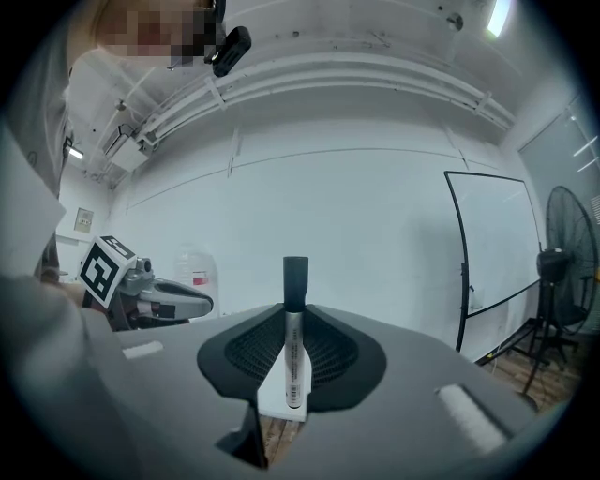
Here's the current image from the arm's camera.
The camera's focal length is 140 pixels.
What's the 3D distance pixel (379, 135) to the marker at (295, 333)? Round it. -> About 1.57 meters.
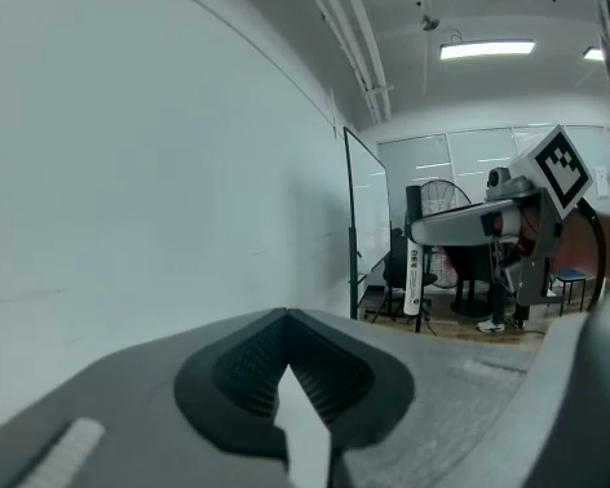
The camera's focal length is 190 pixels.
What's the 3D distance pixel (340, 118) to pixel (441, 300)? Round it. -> About 2.61 meters.
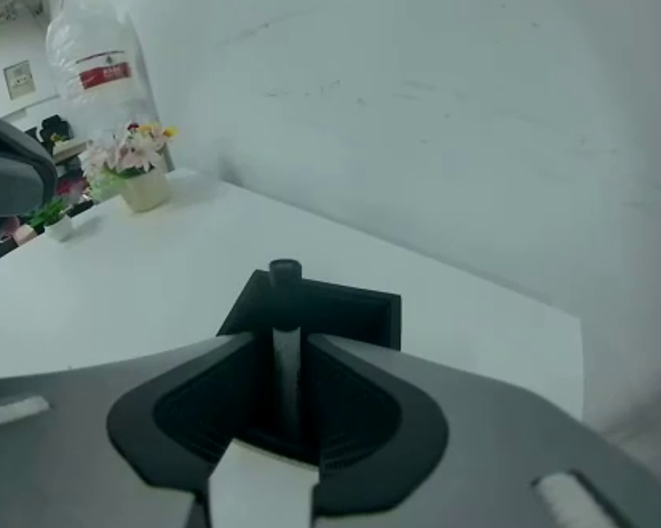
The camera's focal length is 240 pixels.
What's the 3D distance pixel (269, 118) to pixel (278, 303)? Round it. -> About 0.41 meters.
